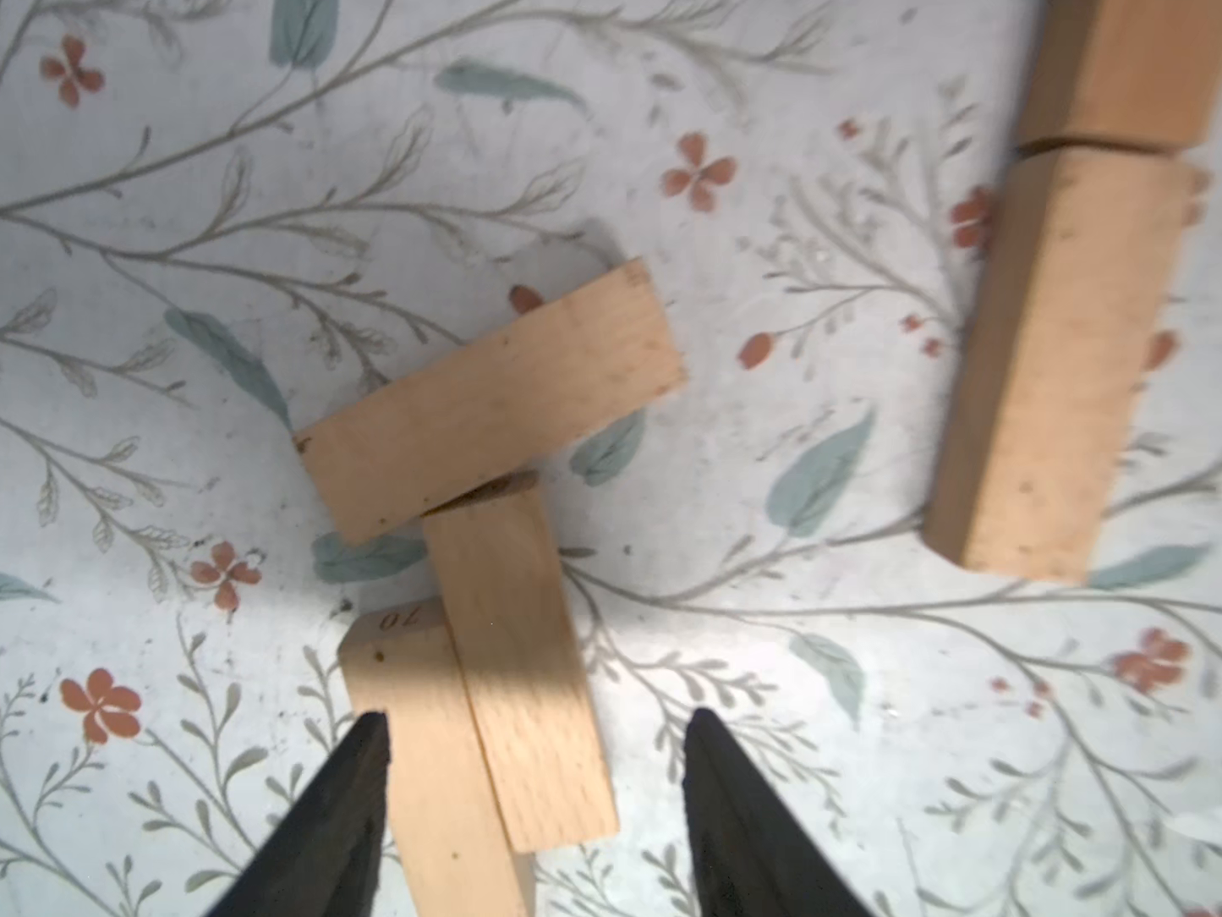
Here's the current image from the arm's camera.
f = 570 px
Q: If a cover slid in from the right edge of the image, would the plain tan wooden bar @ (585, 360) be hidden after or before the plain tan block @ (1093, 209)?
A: after
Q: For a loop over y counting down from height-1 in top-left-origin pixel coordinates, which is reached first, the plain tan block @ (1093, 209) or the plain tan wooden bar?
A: the plain tan wooden bar
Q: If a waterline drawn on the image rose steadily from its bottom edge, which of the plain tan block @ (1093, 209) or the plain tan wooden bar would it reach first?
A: the plain tan wooden bar
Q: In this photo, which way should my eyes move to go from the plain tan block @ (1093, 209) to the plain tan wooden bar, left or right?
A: left
